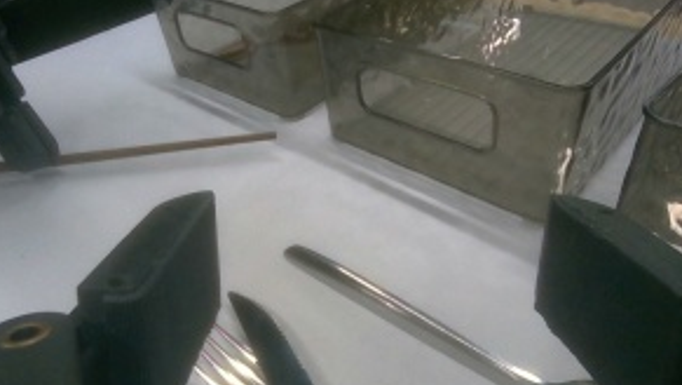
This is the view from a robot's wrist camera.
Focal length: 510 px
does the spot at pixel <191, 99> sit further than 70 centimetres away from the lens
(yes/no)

No.

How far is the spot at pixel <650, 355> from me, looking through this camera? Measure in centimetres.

It's roughly 7.5 centimetres from the lens.

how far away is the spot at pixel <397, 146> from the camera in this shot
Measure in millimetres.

It's about 291 millimetres away.

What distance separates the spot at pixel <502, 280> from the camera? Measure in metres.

Depth: 0.230 metres.

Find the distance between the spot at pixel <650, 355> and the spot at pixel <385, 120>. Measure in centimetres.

About 22.3 centimetres apart.

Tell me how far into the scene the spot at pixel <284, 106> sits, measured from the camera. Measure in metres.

That's 0.348 metres.

